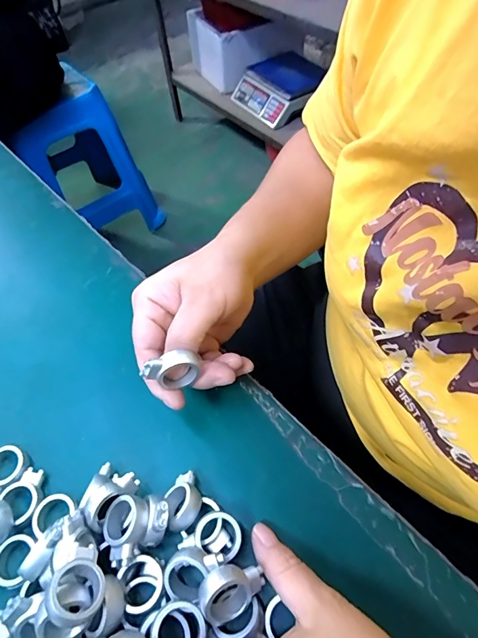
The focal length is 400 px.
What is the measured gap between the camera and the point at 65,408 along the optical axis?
11.43 inches

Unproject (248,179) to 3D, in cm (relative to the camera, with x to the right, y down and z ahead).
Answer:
(4.1, -57.7, 164.0)

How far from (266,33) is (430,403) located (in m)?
1.588

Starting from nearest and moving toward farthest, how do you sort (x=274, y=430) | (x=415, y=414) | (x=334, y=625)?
(x=334, y=625)
(x=415, y=414)
(x=274, y=430)

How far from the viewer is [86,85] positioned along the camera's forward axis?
108.4 centimetres

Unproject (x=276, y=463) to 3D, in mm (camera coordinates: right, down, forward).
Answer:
(24, 94, 257)

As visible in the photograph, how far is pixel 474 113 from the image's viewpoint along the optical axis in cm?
15.5

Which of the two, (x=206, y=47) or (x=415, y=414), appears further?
(x=206, y=47)

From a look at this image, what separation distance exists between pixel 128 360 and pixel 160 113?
6.089ft

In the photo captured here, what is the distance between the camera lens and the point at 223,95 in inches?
60.47

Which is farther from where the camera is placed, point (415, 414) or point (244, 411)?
point (244, 411)

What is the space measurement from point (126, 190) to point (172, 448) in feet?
4.025

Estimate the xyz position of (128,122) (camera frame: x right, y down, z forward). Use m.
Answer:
(-0.509, -0.904, 1.818)

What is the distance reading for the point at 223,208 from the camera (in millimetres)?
1592

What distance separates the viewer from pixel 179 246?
1518 mm

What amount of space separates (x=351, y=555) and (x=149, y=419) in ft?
0.494

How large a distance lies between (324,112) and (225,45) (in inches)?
52.62

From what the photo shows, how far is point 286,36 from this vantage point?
4.660ft

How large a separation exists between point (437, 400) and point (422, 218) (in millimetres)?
96

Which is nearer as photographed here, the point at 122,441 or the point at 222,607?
the point at 222,607

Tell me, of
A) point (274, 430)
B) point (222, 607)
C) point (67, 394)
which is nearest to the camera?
point (222, 607)

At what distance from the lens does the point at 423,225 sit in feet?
0.673

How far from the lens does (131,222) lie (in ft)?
4.561
